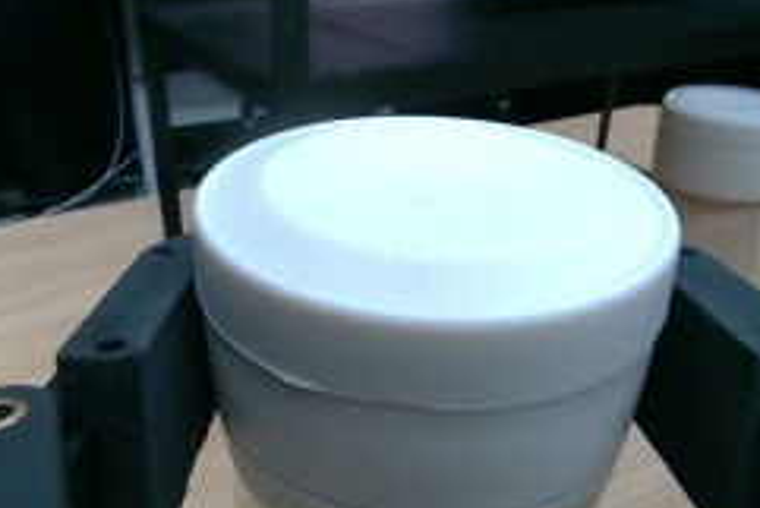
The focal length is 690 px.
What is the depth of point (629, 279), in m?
0.065
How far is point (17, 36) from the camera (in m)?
1.860
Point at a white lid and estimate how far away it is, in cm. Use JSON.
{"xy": [730, 127], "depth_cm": 27.9}
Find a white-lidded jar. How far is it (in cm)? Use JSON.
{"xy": [436, 254], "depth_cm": 6.7}
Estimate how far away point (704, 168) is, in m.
0.292
